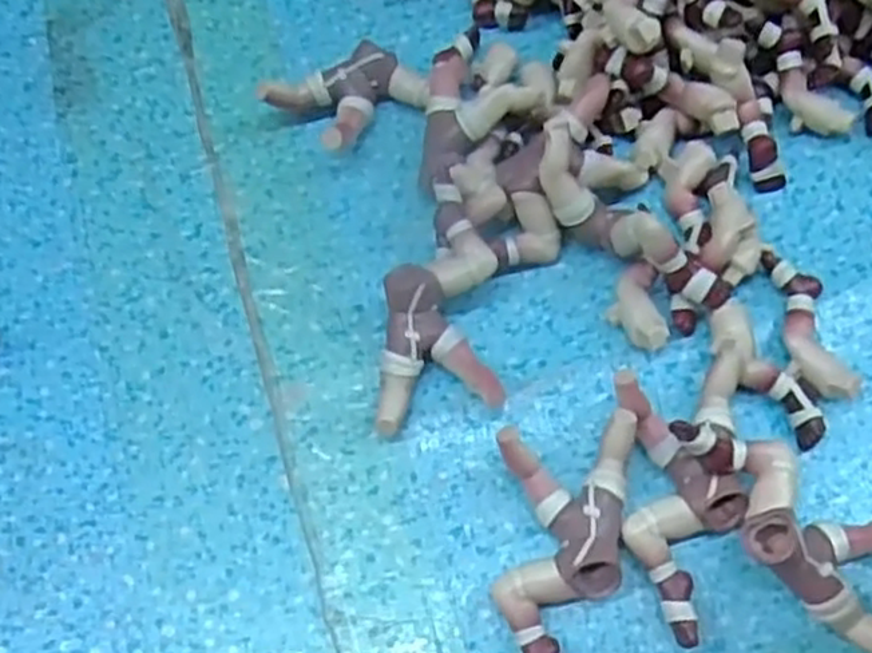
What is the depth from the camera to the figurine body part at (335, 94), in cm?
23.1
